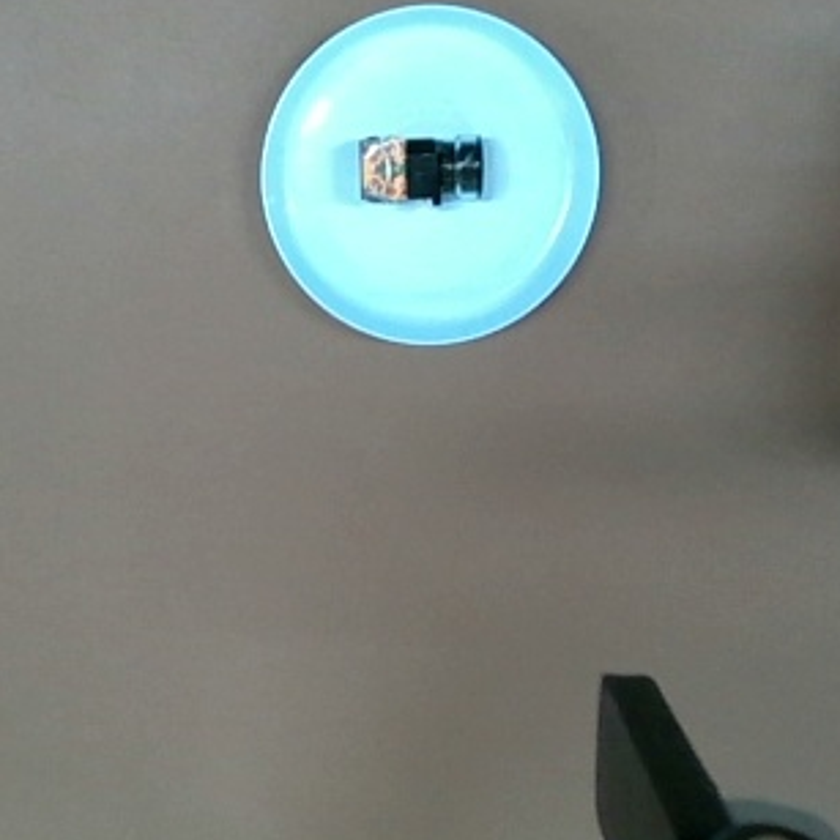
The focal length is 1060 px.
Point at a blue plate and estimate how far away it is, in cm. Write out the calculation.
Position in the image: (414, 272)
Edge pixels: (429, 6), (429, 343)
Size in pixels = 343 − 6 = 337 px
Actual size ≈ 18.6 cm
Distance = focal length × actual size / size in pixels = 1060 × 18.6 / 337 = 58.5 cm
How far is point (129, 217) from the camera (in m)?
0.616
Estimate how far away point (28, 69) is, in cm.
60.5
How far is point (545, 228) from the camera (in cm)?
59.8
